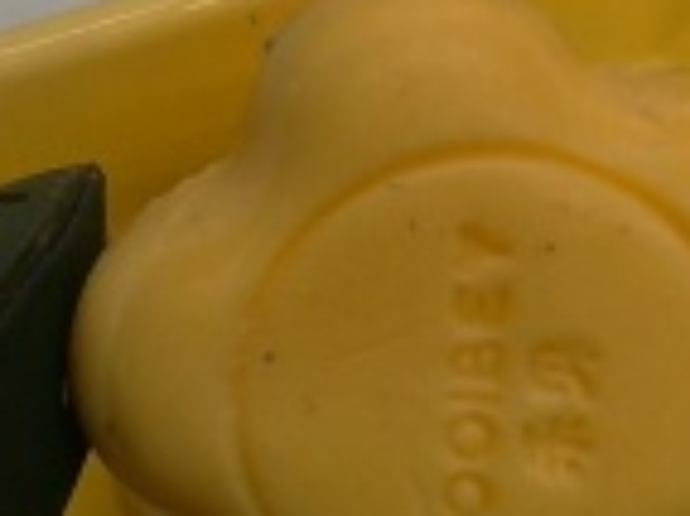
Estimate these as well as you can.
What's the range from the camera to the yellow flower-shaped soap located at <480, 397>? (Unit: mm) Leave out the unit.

69

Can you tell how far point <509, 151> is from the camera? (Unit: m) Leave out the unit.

0.067

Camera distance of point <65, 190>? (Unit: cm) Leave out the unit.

10.9

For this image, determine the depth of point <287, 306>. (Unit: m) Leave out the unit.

0.070

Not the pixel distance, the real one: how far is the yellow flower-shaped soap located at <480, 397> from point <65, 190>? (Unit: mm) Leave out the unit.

57

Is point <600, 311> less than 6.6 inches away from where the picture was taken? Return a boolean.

True

